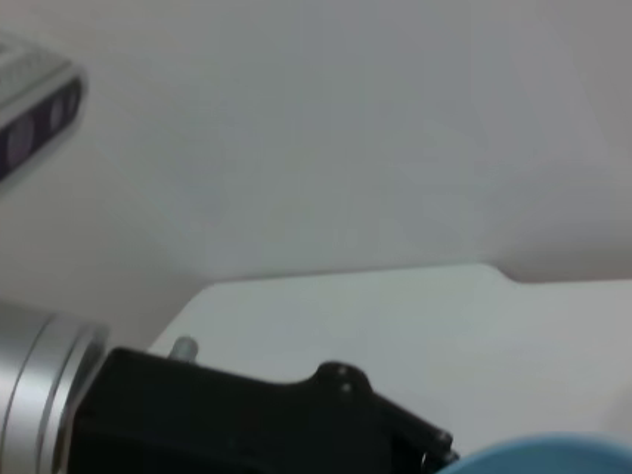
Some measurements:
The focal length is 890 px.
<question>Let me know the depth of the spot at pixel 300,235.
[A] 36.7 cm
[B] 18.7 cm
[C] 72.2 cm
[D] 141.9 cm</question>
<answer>C</answer>
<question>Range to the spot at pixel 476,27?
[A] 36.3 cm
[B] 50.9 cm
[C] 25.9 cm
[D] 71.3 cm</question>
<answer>B</answer>
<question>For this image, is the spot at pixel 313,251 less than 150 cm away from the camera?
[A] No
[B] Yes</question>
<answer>B</answer>
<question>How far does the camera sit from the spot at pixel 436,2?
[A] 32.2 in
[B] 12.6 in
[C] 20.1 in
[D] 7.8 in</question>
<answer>C</answer>
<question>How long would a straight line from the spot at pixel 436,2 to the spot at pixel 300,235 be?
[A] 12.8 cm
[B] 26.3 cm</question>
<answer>B</answer>
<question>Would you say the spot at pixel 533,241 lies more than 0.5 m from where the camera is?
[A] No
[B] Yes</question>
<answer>B</answer>
